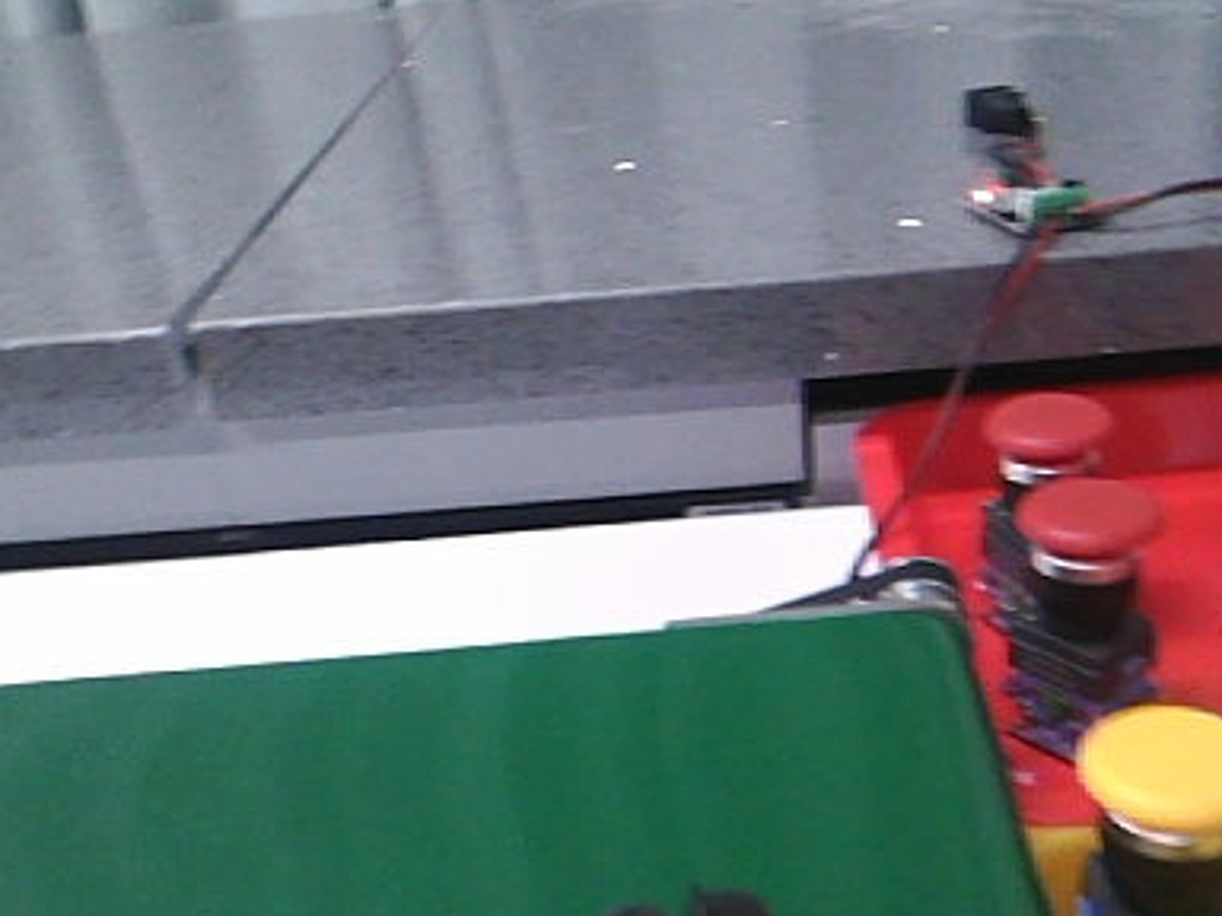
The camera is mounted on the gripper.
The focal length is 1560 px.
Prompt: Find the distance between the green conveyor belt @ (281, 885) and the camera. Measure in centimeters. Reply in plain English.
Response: Roughly 33.3 cm.

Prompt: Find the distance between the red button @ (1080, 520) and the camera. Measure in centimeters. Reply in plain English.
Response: Roughly 41.6 cm.

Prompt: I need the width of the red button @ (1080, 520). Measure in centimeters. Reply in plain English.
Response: The red button @ (1080, 520): about 3.6 cm.

